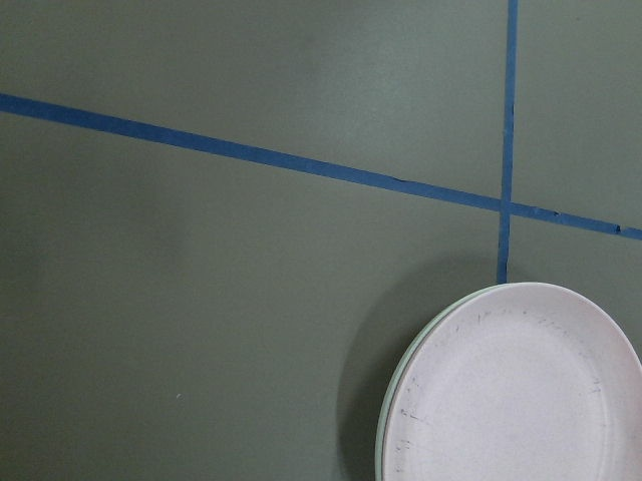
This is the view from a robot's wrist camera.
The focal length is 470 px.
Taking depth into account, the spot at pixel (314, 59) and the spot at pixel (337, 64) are 1.7 centimetres apart.
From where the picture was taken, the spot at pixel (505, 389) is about 33.6 centimetres away.
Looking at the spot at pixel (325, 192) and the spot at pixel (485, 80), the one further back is the spot at pixel (485, 80).
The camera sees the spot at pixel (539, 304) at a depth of 33.5 centimetres.
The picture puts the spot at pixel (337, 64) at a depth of 33.0 centimetres.
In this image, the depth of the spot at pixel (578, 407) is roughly 35.6 centimetres.
